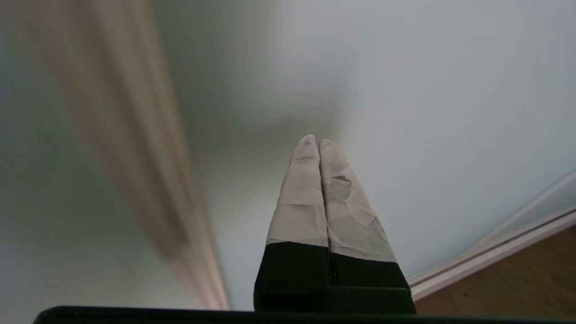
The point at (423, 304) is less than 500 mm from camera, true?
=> Nope
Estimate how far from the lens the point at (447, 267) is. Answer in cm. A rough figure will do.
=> 89
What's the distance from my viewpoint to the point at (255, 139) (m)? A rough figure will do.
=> 0.25
